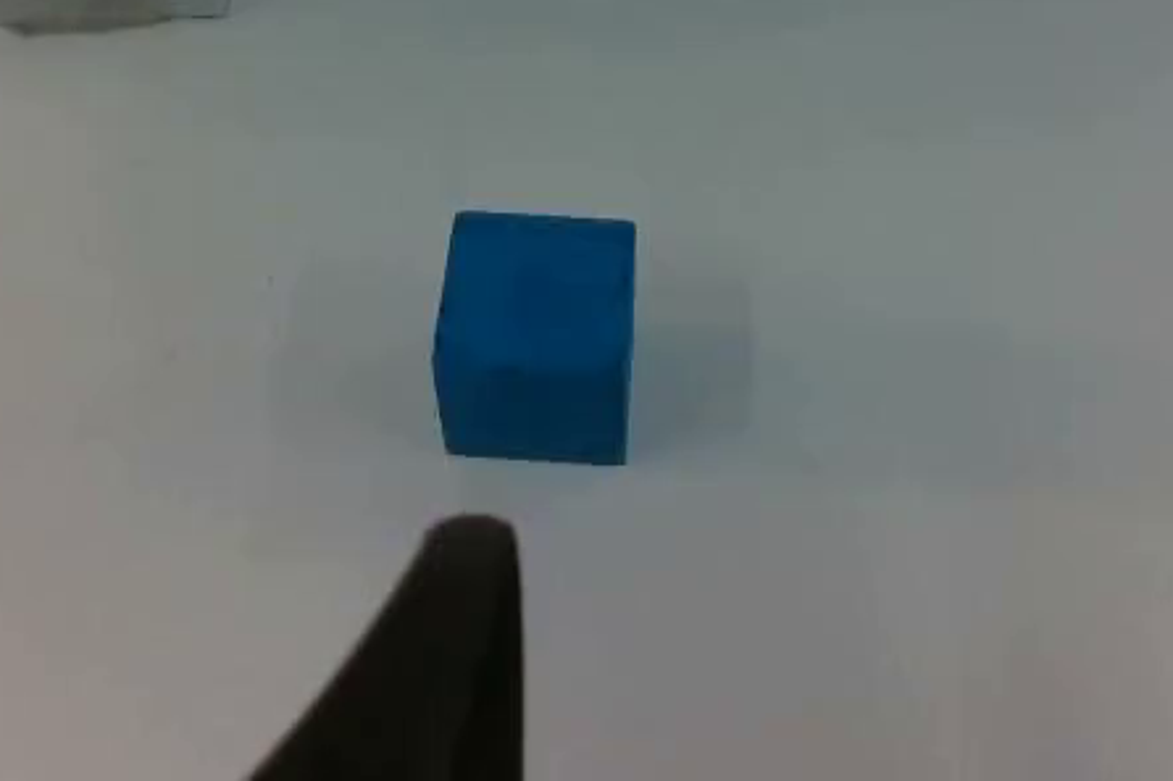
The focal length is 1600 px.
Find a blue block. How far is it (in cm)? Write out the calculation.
Position in the image: (535, 301)
Endpoints: (527, 457), (540, 216)
Size in pixels = sqrt((540 - 527)^2 + (457 - 216)^2) = 241 px
Real size: about 6.6 cm
Depth = focal length * real size / size in pixels = 1600 * 6.6 / 241 = 43.8 cm
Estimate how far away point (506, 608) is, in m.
0.10
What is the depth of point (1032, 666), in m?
0.40
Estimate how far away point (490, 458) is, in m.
0.44
